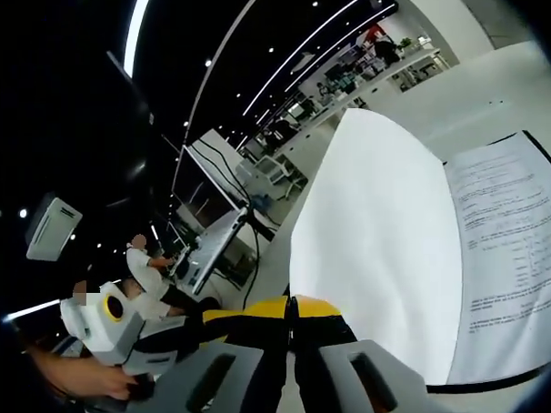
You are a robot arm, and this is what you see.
Let me know the depth of the spot at pixel (437, 236). Reply in plain English. -> About 14.2 cm.
Who is nearer to the camera, the spot at pixel (392, 273) or the spot at pixel (182, 159)? Reply in plain English. -> It's the spot at pixel (392, 273).
How far from the camera would you say the spot at pixel (200, 262) is? Reply in plain English. -> Depth: 49.8 cm.
How far is the spot at pixel (437, 236) away from the spot at pixel (201, 145)? Reply in plain English. -> They're about 483.3 cm apart.
How far back from the lens is the spot at pixel (245, 136)? Reply in plain English. -> Its depth is about 543.0 cm.
